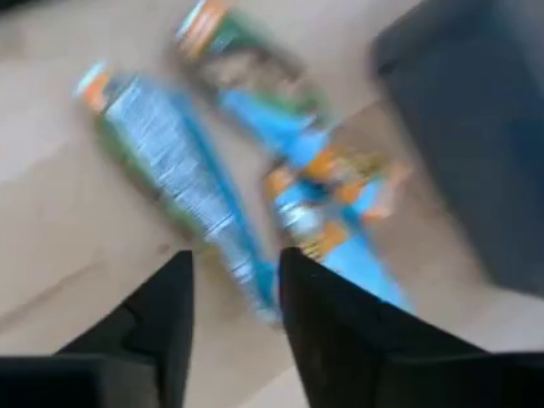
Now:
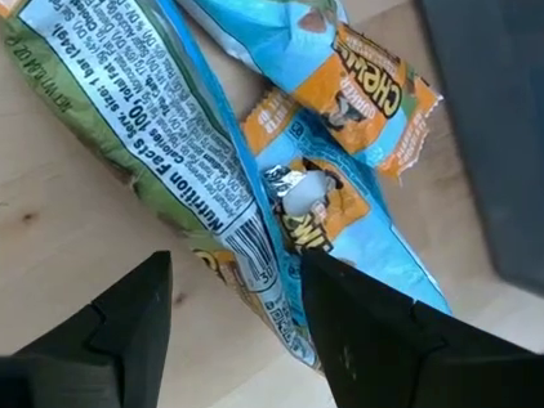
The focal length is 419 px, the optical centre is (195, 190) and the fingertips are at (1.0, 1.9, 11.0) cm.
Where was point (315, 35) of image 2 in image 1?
[314, 134]
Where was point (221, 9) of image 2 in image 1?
[252, 119]
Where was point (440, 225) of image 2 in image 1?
[434, 247]
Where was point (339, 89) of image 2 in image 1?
[331, 165]
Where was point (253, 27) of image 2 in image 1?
[274, 129]
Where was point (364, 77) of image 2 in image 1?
[346, 161]
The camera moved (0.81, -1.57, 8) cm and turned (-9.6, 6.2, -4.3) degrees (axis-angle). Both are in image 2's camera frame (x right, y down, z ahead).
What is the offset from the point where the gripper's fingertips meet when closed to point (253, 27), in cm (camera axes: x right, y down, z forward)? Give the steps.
Match in image 1: (274, 129)
Lens distortion: small
Corrected for the turn = (274, 129) rotated by (9.6, -6.2, 4.3) degrees = (237, 61)
Parallax in y = 61 - 27 = 34 px
Pixels from centre = 61 - 190 = -129 px
Depth = (focal length * move down - pixels from centre * move ahead) / parallax = (419 * (-1.57) - (-129) * 8) / 34 = (-657.83 - (-1032)) / 34 = 374.17 / 34 = 11.0 cm
Right of the camera = (x - centre x) * depth / focal length = (253 - 195) * 11.0 / 419 = 1.5 cm
Down from the camera = (y - centre y) * depth / focal length = (27 - 190) * 11.0 / 419 = -4.3 cm
From the fingertips = (right, down, depth) - fingertips = (1.5, -4.3, 11.0) - (1.0, 1.9, 11.0) = (0.5, -6.2, 0.0) cm
Is that point where the fingertips would close? no
